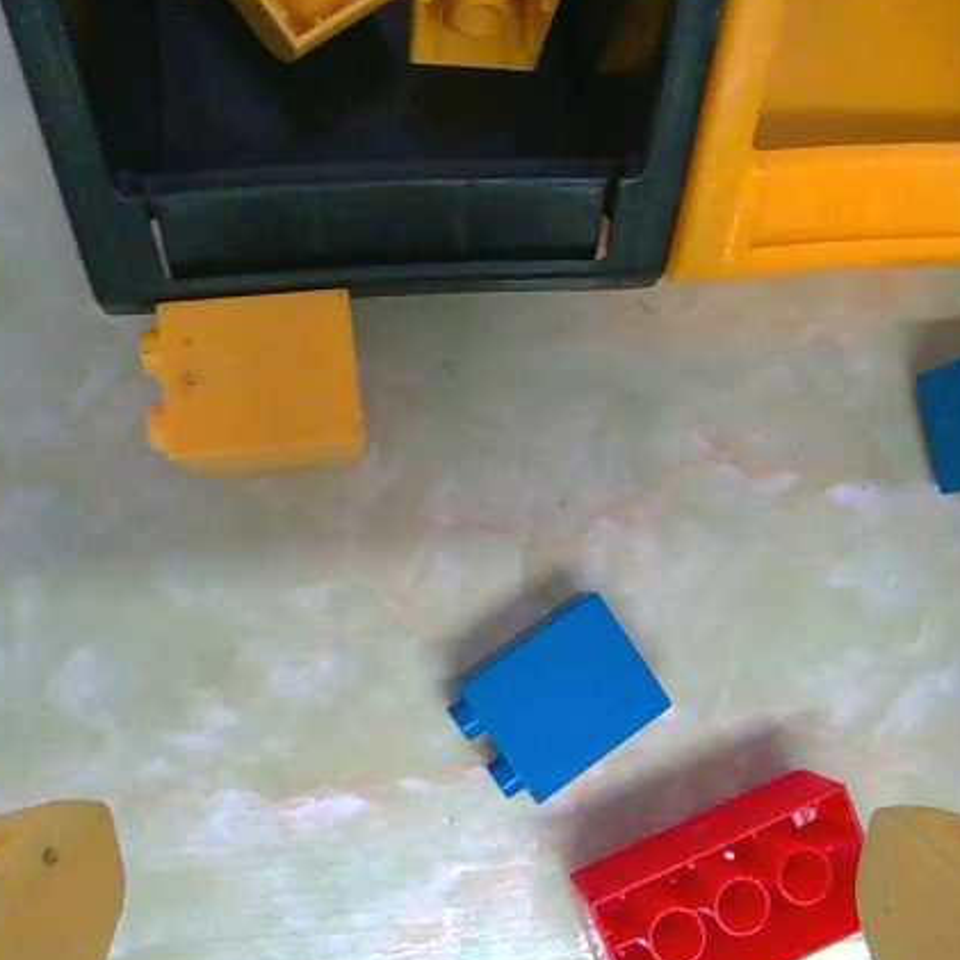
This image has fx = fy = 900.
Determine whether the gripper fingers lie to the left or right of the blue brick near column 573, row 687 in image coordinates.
Left.
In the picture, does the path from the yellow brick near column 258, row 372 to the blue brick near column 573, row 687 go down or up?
Down.
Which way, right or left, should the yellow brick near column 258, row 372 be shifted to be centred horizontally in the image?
Right.
